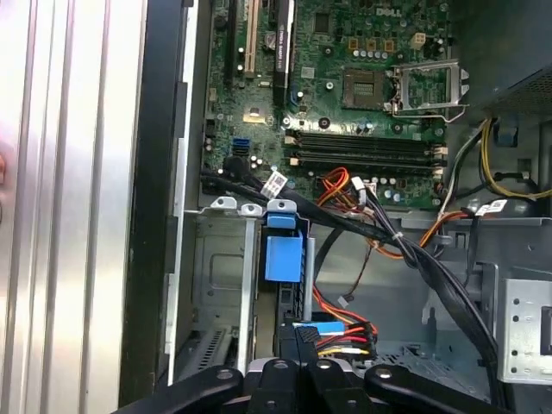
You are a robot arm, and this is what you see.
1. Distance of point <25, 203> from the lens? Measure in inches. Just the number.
14.2
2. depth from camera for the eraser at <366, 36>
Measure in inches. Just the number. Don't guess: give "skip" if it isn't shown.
skip
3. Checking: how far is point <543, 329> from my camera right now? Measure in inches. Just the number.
7.9
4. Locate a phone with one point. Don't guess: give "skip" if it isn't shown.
skip
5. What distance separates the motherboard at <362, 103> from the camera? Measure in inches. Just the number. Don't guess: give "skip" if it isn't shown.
13.7
